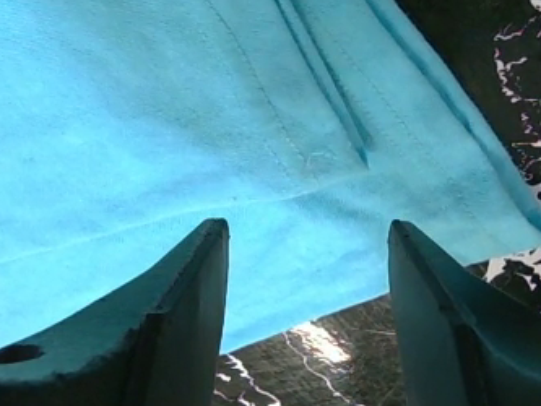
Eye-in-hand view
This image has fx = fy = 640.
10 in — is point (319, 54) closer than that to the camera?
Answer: yes
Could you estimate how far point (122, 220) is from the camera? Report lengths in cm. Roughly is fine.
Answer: 20 cm
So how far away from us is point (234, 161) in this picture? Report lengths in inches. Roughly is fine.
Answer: 7 in
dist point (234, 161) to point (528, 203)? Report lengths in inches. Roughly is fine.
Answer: 3 in
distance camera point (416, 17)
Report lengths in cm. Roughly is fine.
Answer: 15 cm
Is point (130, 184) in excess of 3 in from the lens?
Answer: yes
